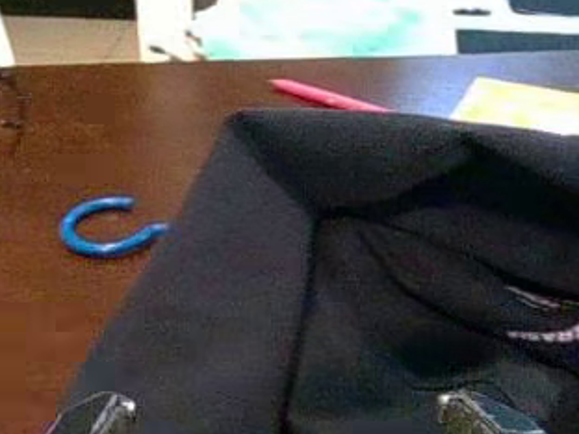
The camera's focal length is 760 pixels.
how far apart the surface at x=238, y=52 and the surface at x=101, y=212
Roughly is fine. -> roughly 39 centimetres
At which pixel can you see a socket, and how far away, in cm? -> not in this picture
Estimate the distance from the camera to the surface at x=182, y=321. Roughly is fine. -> roughly 25 centimetres
